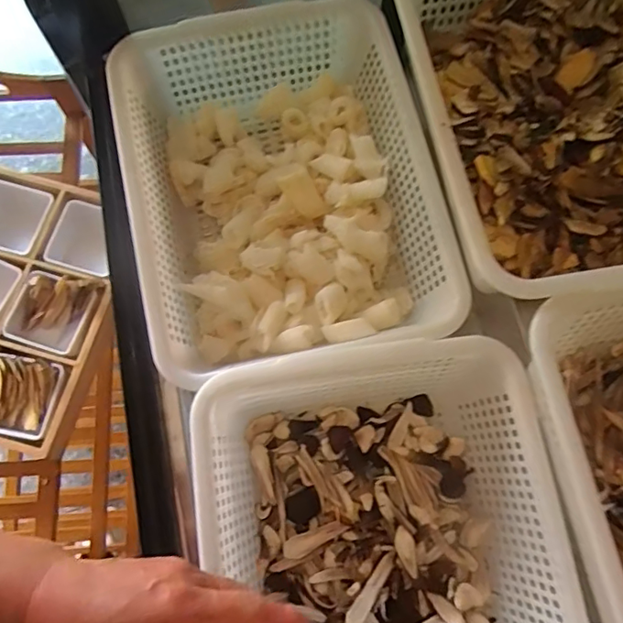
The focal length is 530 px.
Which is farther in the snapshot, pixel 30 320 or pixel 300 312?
pixel 30 320

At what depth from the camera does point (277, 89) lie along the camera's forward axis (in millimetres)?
647

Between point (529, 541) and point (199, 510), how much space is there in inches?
11.48

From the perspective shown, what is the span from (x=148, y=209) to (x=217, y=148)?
6.04 inches

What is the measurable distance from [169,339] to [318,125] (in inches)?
12.17

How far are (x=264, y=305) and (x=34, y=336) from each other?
32.1 cm

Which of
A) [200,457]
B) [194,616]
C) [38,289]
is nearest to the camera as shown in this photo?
[194,616]

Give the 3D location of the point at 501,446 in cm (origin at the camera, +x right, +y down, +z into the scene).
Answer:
(18.0, 12.8, 49.7)

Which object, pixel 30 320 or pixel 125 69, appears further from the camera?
pixel 30 320

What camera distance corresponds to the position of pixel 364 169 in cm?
58.6

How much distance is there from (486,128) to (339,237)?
18.4cm

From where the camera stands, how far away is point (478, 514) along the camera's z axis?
1.739 feet

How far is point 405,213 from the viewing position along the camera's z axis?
577 millimetres

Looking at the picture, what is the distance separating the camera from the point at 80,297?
0.647 meters

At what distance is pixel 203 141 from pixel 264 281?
20.5 cm

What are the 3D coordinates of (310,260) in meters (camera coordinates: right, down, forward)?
(-0.002, -0.055, 0.573)

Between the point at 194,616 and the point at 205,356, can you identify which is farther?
the point at 205,356

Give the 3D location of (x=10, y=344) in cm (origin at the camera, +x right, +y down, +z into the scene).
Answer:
(-36.2, 3.9, 63.4)

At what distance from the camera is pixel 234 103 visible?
2.136 ft

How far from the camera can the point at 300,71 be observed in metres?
0.634

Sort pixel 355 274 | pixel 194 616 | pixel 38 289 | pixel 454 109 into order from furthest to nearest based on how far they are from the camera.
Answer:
pixel 38 289, pixel 355 274, pixel 454 109, pixel 194 616

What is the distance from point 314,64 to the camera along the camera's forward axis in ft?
2.065

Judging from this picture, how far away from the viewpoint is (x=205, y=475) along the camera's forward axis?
1.503ft
